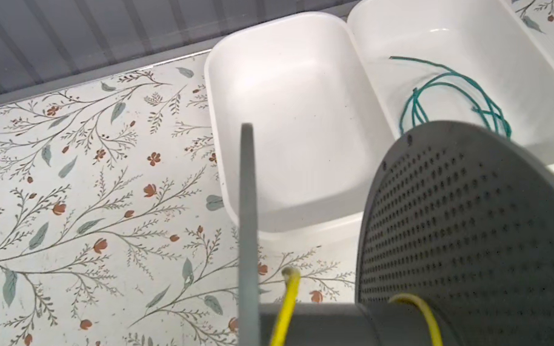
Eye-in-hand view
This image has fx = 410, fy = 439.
From where the picture was taken, pixel (x=388, y=273) is about 17 cm away.
The segment joining pixel (x=320, y=42) and pixel (x=515, y=275) has a length of 41 cm.
In camera coordinates, pixel (x=320, y=42) has a depth of 48 cm.
